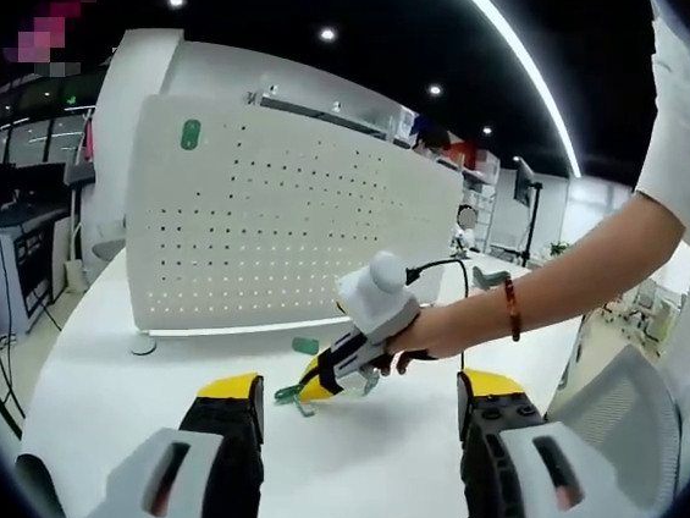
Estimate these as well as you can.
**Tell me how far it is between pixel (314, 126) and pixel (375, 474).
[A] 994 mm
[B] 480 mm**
B

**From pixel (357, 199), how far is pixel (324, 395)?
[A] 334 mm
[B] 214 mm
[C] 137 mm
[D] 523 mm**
A

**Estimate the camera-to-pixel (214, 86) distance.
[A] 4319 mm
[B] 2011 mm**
B

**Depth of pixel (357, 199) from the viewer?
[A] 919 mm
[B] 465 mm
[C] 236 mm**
B

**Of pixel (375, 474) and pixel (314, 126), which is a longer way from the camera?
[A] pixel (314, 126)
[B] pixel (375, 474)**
A

